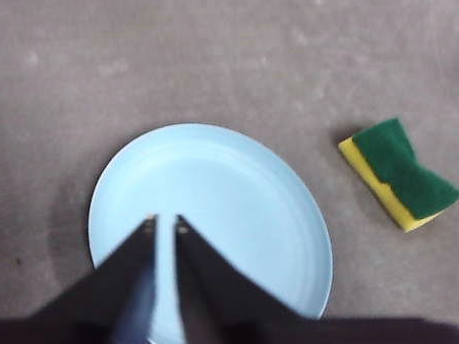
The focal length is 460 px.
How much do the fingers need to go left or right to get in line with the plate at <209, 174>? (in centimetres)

3.9 to the right

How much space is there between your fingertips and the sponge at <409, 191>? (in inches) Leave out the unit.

15.0

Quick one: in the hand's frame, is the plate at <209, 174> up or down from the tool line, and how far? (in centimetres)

10.5 down

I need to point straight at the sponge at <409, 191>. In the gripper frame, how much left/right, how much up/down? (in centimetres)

22.9 to the right, 12.9 down

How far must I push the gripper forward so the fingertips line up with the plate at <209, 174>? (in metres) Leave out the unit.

0.261

